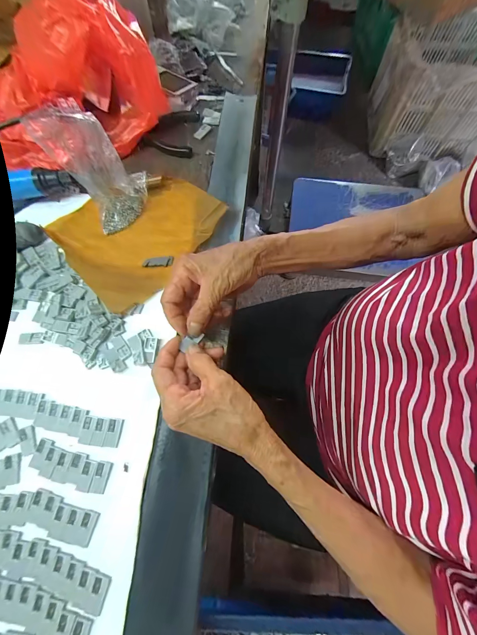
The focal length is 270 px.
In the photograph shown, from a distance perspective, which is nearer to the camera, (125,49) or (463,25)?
(125,49)

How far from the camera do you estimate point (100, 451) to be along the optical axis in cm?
27.4

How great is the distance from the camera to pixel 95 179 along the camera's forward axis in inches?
13.67

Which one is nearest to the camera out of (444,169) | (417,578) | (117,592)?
(417,578)

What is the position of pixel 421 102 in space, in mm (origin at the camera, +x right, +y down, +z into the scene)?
(711, -835, 1055)

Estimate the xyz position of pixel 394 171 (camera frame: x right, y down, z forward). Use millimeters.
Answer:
(739, -693, 1287)

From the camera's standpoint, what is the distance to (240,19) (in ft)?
1.831

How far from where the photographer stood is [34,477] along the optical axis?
26.6cm

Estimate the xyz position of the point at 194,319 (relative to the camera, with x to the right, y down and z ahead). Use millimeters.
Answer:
(-42, 2, 259)

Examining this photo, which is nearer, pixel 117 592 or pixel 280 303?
pixel 117 592

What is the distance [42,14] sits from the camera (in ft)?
1.149

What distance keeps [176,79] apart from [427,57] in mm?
1528

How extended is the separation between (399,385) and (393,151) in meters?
1.409

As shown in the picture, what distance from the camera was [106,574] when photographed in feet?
0.784

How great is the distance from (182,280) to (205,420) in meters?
0.131

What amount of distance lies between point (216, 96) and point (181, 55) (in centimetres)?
10.6

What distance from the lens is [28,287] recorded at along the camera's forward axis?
13.22 inches

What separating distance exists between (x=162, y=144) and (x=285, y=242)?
0.938 ft

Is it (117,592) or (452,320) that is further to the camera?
(117,592)

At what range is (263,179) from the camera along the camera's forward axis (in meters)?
1.225

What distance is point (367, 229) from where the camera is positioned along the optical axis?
311 mm

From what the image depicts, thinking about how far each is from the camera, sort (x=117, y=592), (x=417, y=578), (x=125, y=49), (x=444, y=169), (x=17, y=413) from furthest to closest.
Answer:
1. (x=444, y=169)
2. (x=125, y=49)
3. (x=17, y=413)
4. (x=117, y=592)
5. (x=417, y=578)

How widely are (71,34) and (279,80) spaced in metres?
1.005
